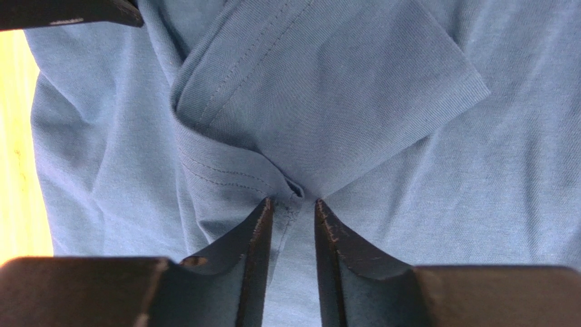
Compare the spot at pixel 4,171 with the spot at pixel 450,201: which one is closer to the camera? -> the spot at pixel 450,201
Check: the spot at pixel 466,96 nearer than 0.2 metres to camera? -> yes
Which has more distance from the camera: the spot at pixel 168,161 or the spot at pixel 372,111? -> the spot at pixel 168,161
Is the camera more than 0.08 metres away from the spot at pixel 85,143? -> yes
Tell me how far into the scene the spot at pixel 145,122 sits, measured from the camera. -> 0.150 metres
Measure the straight-line distance from the spot at pixel 372,111 to the spot at pixel 466,96. -> 0.036 metres
How far does the spot at pixel 168,161 sit from the spot at pixel 85,143? -> 0.048 metres
